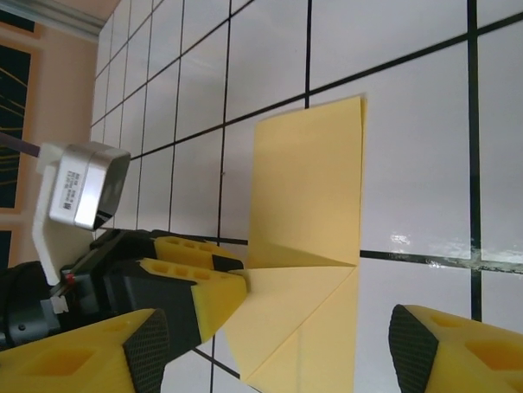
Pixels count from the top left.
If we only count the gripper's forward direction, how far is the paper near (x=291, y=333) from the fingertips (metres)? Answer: 0.09
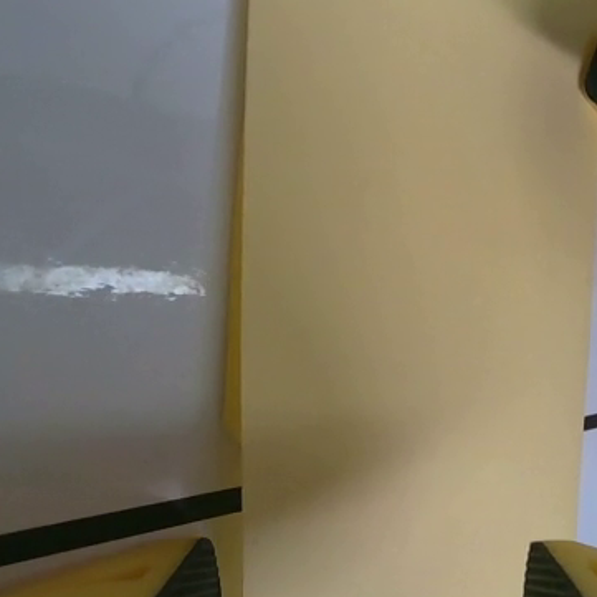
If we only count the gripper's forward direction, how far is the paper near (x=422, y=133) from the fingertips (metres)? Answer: 0.05
